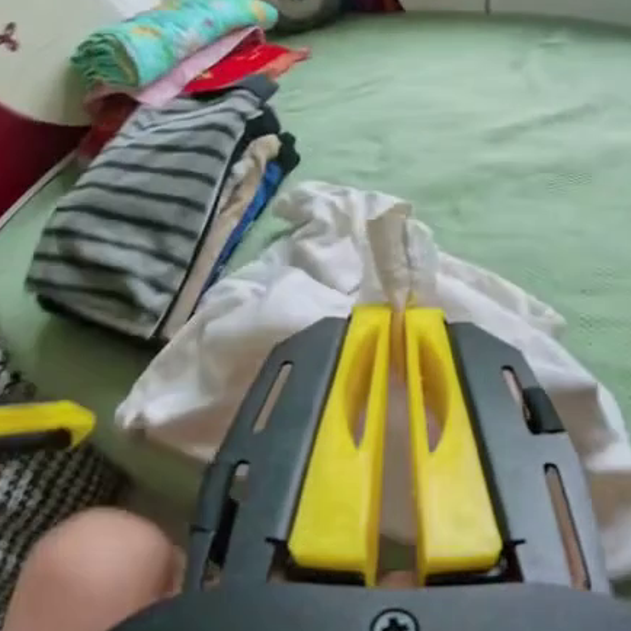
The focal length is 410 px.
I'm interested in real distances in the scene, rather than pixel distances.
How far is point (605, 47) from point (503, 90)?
0.523 meters

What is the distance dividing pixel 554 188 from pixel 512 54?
0.658m

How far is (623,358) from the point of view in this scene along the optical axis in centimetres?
29.5

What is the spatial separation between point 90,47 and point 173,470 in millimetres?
1042

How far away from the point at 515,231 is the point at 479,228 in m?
0.045

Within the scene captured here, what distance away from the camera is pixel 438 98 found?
28.62 inches

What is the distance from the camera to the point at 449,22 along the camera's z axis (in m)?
1.135

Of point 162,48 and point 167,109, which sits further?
point 162,48

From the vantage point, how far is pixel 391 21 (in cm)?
126.3

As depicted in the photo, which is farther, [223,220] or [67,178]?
[67,178]

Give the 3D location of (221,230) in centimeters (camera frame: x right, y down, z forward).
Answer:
(-12.8, -11.2, 54.0)

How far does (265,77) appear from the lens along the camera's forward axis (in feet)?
1.787

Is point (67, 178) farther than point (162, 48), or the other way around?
point (67, 178)

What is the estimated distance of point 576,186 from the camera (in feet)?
1.485

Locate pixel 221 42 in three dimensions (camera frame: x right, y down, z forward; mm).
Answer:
(-296, -743, 993)

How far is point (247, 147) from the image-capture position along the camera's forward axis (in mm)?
568

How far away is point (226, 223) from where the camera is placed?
544mm

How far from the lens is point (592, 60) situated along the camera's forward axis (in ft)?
2.435

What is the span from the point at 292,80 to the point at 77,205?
2.451ft

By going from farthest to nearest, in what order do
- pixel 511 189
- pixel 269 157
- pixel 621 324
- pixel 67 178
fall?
pixel 67 178 > pixel 269 157 > pixel 511 189 > pixel 621 324

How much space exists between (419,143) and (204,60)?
71.7cm

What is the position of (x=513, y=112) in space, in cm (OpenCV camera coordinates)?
(34.1, -37.3, 62.0)

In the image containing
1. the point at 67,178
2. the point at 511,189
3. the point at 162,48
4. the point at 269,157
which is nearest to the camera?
the point at 511,189
